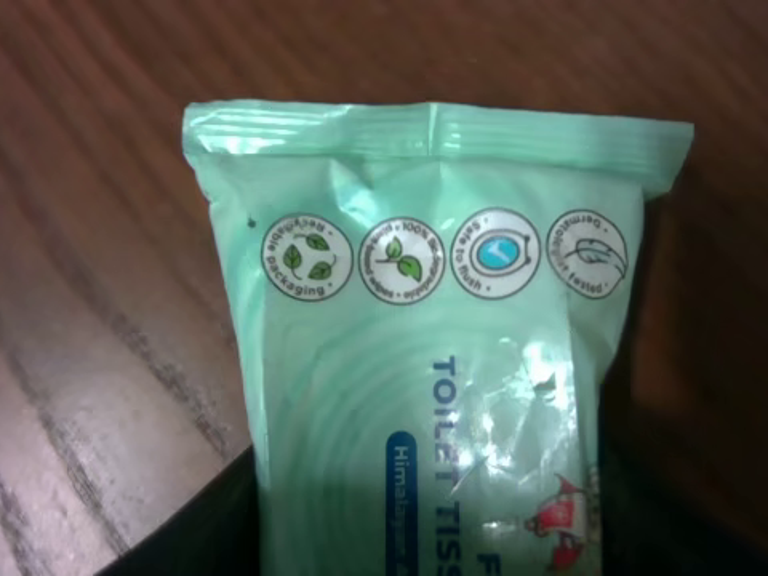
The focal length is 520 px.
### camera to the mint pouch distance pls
The mint pouch has a depth from the camera of 7.7 cm.

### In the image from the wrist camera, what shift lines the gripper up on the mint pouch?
For the TCP to aim directly at the mint pouch, the required in-plane correction is 0.1 cm to the right and 4.7 cm up.

